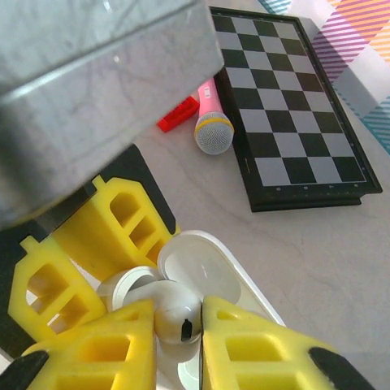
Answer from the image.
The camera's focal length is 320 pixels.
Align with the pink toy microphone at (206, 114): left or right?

right

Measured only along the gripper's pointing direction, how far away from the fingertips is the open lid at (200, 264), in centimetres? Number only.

1.3

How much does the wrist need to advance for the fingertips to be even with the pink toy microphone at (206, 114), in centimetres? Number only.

35.8

